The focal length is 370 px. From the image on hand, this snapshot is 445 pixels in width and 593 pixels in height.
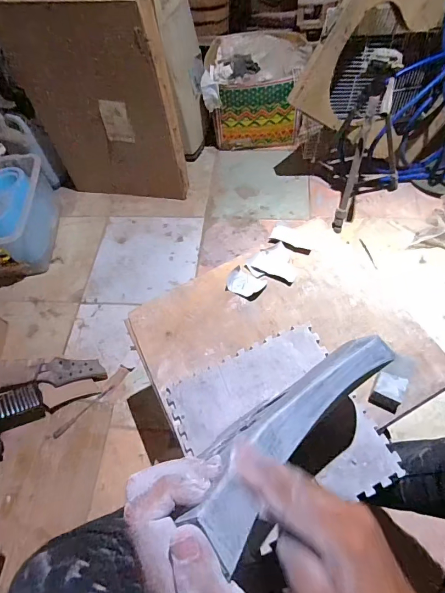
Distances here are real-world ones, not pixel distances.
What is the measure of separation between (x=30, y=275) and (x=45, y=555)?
1096 mm

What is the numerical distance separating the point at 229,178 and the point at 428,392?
1150 mm

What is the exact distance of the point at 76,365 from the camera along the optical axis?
3.657 feet

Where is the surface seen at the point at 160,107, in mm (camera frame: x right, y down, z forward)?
(-202, -613, 1197)

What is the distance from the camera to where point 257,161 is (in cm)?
156.6

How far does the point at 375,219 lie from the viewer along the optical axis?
1.345 meters

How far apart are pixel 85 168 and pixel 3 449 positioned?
107.6 cm

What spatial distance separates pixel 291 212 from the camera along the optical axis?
140.0cm

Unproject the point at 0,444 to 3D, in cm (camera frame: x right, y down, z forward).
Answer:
(-61.8, 41.3, 103.2)

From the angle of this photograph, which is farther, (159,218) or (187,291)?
(159,218)

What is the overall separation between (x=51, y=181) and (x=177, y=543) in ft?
5.346

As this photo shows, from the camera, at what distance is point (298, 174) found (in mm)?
1516

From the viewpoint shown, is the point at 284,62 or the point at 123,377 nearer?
the point at 123,377

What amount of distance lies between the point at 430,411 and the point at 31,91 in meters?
1.706

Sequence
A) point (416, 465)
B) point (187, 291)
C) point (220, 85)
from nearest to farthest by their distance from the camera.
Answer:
point (416, 465) < point (187, 291) < point (220, 85)

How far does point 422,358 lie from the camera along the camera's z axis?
2.224 ft

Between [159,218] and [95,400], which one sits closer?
[95,400]

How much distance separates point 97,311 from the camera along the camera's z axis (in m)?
1.275

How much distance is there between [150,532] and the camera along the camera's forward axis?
199 millimetres

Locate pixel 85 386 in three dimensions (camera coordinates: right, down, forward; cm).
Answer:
(-41.2, 27.1, 111.1)

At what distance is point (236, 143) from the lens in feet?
5.174

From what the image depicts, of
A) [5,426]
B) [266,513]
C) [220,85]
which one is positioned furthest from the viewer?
[220,85]

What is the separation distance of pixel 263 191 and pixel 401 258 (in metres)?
0.580
